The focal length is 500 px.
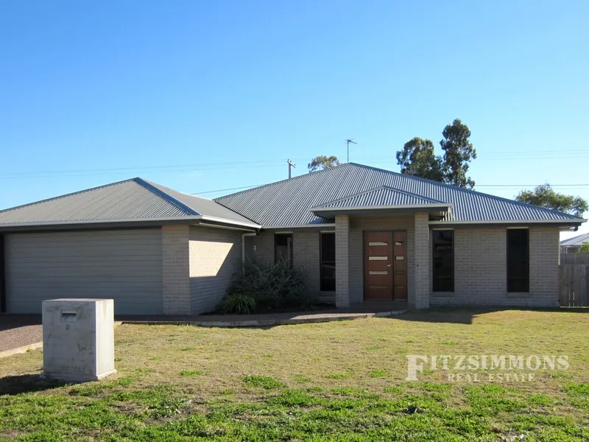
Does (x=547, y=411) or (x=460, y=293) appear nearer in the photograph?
(x=547, y=411)

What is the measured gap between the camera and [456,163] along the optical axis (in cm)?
4112

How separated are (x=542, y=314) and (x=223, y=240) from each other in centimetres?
970

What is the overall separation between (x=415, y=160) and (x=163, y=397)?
1599 inches

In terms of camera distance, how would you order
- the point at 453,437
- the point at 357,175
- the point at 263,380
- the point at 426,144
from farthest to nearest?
the point at 426,144
the point at 357,175
the point at 263,380
the point at 453,437

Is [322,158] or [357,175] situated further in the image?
[322,158]

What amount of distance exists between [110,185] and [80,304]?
12.1m

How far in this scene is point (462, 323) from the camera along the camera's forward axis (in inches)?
483

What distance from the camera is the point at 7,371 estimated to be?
7.77 metres

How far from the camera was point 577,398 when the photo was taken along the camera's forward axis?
5613mm

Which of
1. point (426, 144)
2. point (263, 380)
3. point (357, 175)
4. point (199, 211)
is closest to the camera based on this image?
point (263, 380)

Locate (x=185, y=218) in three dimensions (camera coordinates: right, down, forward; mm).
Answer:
(-2942, -70, 13680)

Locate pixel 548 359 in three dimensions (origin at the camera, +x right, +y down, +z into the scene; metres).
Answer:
(3.83, 2.09, 7.60)

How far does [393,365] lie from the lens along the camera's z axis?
7.44 meters

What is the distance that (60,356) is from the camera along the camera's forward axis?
7215 mm

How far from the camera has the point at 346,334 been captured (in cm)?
1053

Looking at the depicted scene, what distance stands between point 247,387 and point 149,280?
29.6 ft

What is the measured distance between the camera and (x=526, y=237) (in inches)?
641

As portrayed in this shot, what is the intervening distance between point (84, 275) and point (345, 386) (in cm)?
1126

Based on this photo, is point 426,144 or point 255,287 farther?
point 426,144

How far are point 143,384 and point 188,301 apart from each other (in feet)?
24.7

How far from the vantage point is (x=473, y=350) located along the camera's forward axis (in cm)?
842

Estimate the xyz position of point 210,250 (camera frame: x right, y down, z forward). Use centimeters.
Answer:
(-256, 91, 1535)
